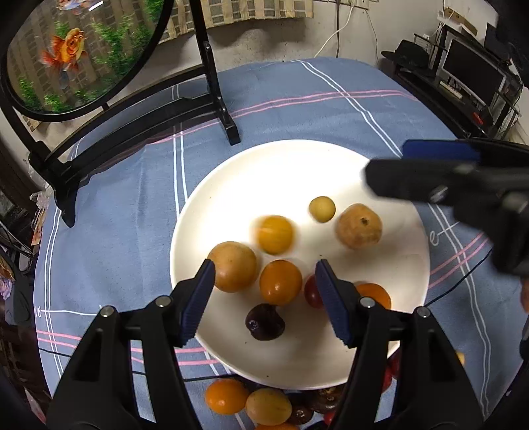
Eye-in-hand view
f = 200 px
From the camera's viewpoint, the farther of the dark plum and the black stand is the black stand.
The width across the small yellow fruit near (321, 208) works out to 0.026 m.
Seen from the camera, the white plate lies at a depth of 0.230 m.
Measured from the camera, the farther of the orange and the small yellow fruit near (321, 208) is the small yellow fruit.
The camera is separated from the rough yellow fruit near (359, 226) by 0.173 m.
The camera's distance to the tan fruit near (233, 266) comes out to 0.159 m.
